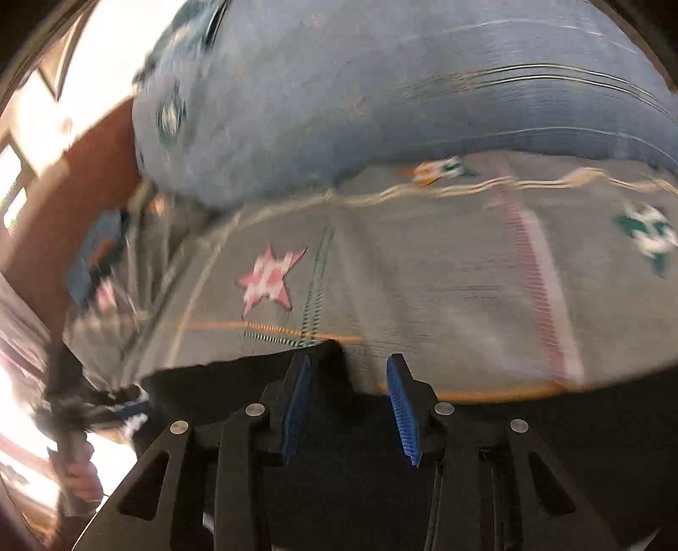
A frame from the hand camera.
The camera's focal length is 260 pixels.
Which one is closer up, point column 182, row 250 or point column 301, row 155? Point column 301, row 155
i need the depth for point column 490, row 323 About 148 millimeters
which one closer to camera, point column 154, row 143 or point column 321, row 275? Point column 321, row 275
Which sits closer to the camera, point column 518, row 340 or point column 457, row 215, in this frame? Point column 518, row 340
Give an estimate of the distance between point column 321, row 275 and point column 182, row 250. About 400 millimeters
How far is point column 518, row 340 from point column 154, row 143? About 780 millimeters
